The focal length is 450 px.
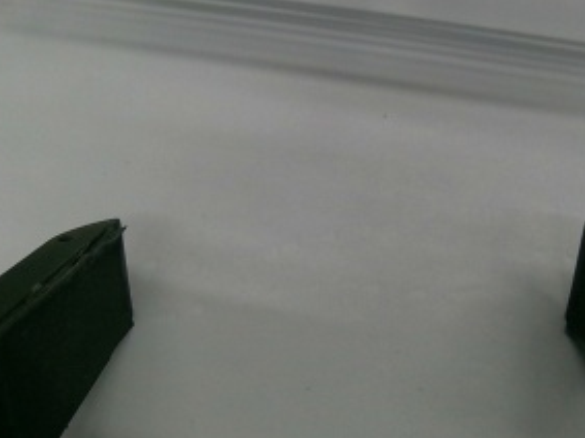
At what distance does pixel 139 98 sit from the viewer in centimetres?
12.7

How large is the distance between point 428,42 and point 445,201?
54mm

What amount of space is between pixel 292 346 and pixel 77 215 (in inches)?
2.43

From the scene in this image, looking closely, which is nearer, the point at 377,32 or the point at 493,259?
the point at 493,259

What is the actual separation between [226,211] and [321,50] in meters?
0.059

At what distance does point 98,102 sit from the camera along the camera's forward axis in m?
0.127

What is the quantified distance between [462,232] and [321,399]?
0.165 feet

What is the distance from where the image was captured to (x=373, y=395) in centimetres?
9.1

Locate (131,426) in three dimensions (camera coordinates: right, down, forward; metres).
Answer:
(-0.030, 0.038, 0.084)

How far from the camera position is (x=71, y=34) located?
0.456 ft

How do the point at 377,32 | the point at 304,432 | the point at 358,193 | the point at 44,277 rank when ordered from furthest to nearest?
the point at 377,32, the point at 358,193, the point at 304,432, the point at 44,277

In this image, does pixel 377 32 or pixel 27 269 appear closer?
pixel 27 269

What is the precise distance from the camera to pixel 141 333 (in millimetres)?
93

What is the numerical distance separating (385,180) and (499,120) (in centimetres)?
3.7

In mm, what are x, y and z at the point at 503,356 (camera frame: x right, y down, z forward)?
(45, 29, 93)

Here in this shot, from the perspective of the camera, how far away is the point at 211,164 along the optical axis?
11.7cm

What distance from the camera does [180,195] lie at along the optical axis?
0.113 m

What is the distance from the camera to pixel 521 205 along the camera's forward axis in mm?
108

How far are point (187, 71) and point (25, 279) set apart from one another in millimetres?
83

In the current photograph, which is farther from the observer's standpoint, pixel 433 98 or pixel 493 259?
pixel 433 98

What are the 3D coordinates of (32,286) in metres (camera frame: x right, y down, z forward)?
(-0.037, 0.009, 0.064)

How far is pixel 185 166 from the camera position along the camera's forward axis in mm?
117

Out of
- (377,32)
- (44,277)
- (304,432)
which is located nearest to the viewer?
(44,277)
